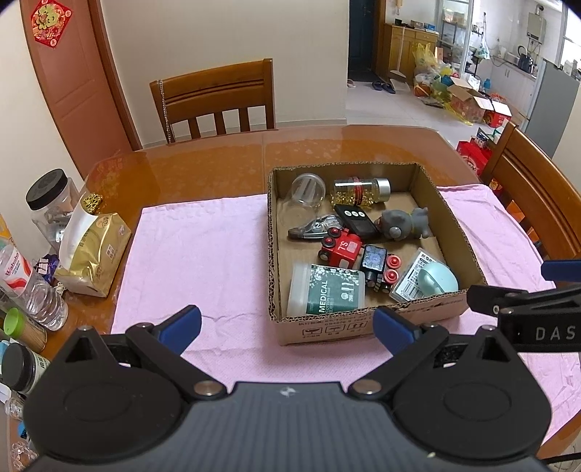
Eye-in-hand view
Distance (the gold bag at (96, 250), the pink cloth at (196, 254)) (metres):
0.163
the medical swab container at (324, 294) → the black timer at (356, 219) length (metres):
0.141
distance from the spot at pixel (346, 305) to the capsule bottle at (361, 190) (metres):
0.193
d(the spot at pixel (338, 193), the red toy train at (341, 250)) (metres):
0.115
extra camera distance the capsule bottle at (361, 190) compared to the spot at pixel (346, 305) (metres):
0.116
distant one of the pale green round case at (438, 278), the black timer at (356, 219):
black timer
